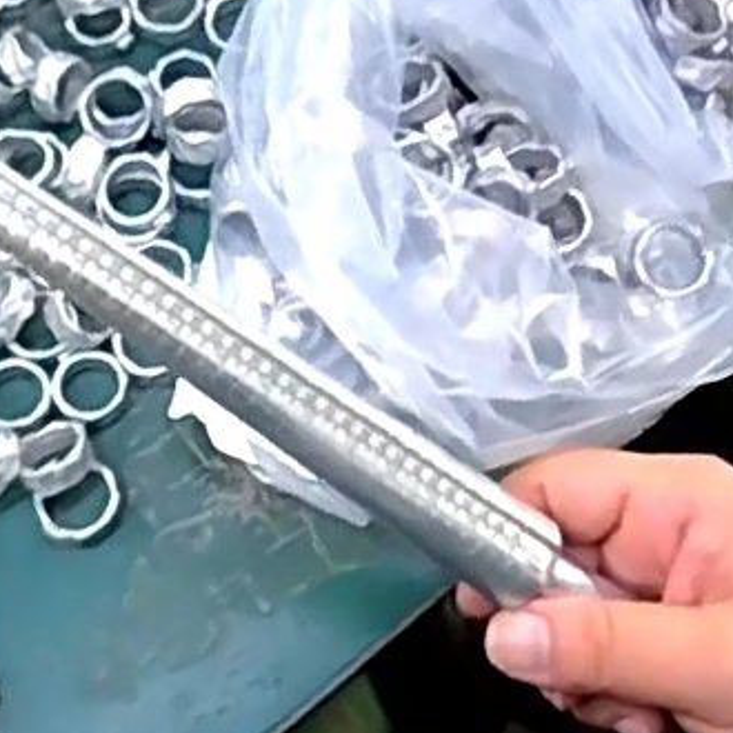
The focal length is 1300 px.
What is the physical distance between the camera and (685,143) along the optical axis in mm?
329

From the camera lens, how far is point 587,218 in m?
0.36

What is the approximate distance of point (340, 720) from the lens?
2.252 feet

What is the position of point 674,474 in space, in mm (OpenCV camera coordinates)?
(74, 26, 317)

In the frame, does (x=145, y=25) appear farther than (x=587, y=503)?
Yes

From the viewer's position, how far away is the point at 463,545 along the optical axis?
0.969 ft

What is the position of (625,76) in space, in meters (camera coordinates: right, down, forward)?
(0.066, -0.075, 0.333)

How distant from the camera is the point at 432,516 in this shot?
292 mm

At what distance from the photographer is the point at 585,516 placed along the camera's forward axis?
1.044ft

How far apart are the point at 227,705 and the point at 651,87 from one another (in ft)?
0.62

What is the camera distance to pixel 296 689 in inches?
13.30

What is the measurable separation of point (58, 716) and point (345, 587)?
0.08 m

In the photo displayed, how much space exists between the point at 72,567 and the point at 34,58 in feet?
0.50

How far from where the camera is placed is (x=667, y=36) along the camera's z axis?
0.35 m

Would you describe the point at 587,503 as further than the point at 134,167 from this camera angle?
No

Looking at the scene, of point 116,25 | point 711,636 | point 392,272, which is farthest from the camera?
point 116,25

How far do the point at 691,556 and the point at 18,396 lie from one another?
7.28 inches

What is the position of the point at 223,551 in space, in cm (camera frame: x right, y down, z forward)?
(-3.8, 4.9, 34.7)

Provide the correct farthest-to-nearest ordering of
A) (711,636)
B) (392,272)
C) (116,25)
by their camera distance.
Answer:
(116,25)
(392,272)
(711,636)

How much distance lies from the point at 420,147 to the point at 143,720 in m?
0.17

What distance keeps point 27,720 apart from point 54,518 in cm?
5.1

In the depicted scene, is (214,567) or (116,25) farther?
(116,25)

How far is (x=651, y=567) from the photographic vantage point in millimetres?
315
